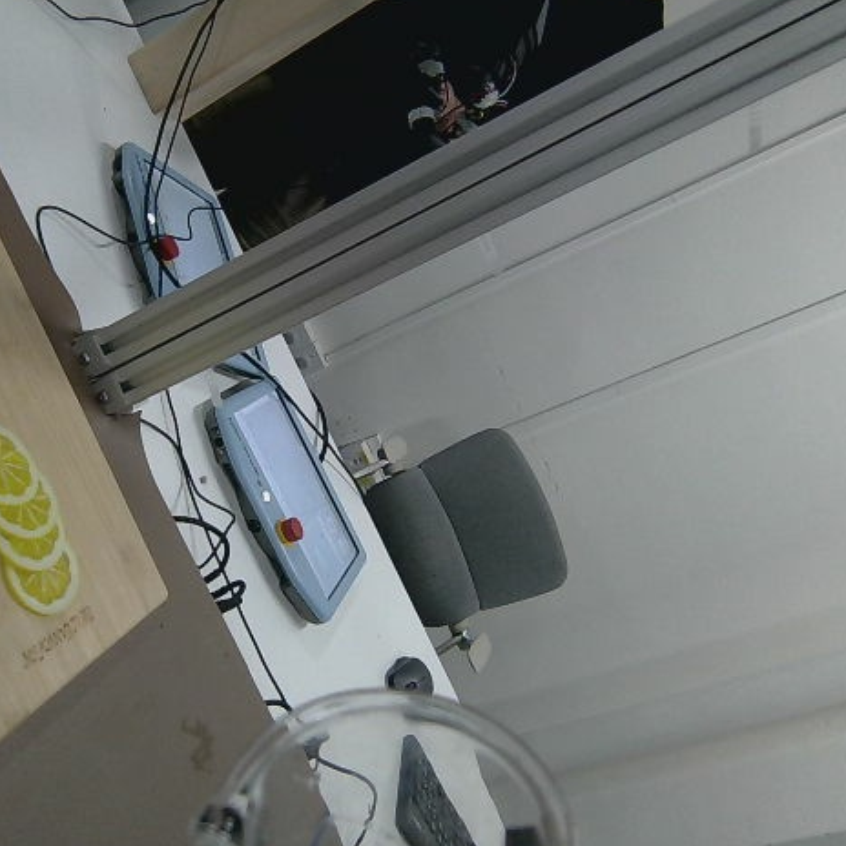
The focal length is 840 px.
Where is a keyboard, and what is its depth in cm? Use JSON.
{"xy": [427, 819], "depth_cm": 16.9}
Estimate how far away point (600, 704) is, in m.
2.568
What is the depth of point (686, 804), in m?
2.139
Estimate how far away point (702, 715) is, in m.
2.233
